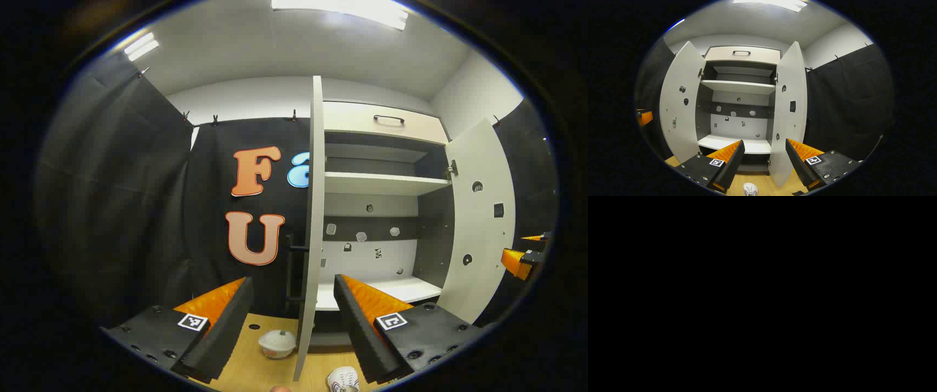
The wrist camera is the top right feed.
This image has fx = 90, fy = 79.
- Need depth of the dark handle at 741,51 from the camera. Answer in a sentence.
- The estimated depth of the dark handle at 741,51 from the camera is 467 mm.
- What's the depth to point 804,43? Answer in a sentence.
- Seen from the camera, point 804,43 lies at a depth of 1404 mm.
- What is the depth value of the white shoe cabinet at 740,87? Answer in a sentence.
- The picture puts the white shoe cabinet at 740,87 at a depth of 530 mm.
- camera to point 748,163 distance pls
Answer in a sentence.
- From the viewpoint of this photo, point 748,163 is 492 mm away.
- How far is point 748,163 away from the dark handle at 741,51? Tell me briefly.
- Straight-line distance, point 748,163 to the dark handle at 741,51: 900 mm.
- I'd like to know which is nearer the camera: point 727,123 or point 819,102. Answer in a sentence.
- When point 727,123 and point 819,102 are compared by distance to the camera, the closer is point 727,123.
